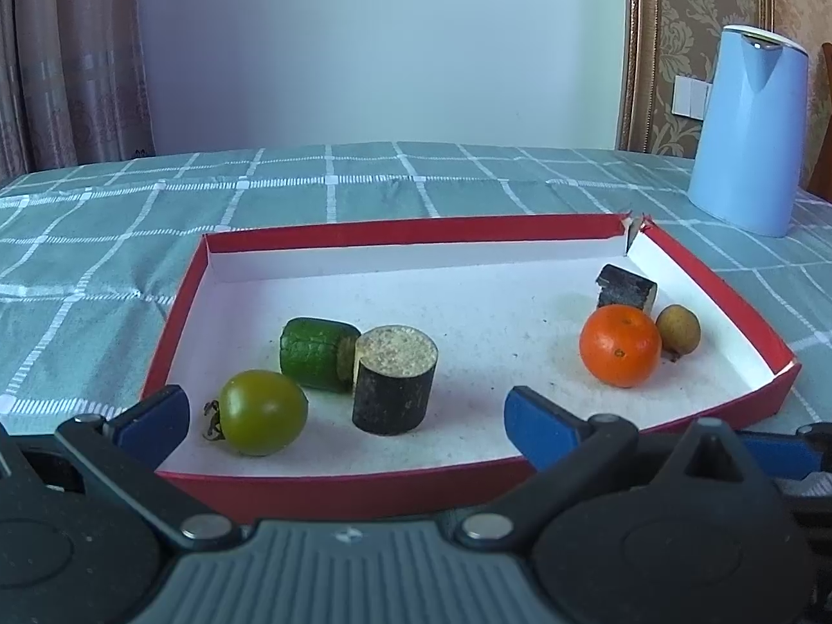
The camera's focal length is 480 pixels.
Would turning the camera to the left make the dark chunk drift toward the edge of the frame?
yes

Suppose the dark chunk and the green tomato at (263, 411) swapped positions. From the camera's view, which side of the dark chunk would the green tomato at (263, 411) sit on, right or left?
right

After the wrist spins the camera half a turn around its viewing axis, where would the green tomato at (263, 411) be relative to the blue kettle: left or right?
right

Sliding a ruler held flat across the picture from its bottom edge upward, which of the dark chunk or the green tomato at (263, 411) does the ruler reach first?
the green tomato

